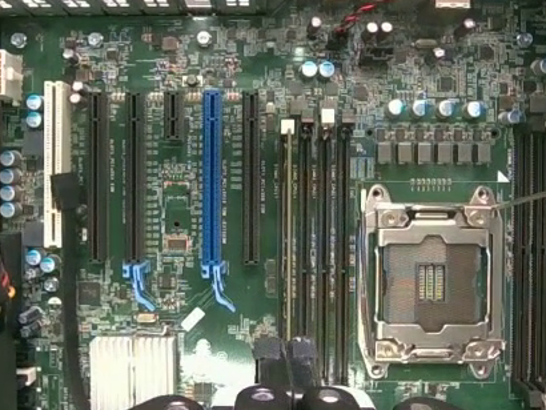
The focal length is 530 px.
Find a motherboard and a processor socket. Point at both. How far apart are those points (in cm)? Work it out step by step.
Motherboard: at (292, 176), depth ~ 27.8 cm
Processor socket: at (430, 257), depth ~ 27.6 cm
Gap across the image ~ 8.5 cm
Depth gap = 27.8 - 27.6 = 0.2 cm
Total distance = sqrt(gap across the image**2 + depth gap**2) = sqrt(8.5**2 + 0.2**2) = 8.5 cm
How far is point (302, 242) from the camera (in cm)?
27.8
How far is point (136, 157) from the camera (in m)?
0.273
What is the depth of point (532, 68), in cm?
27.8
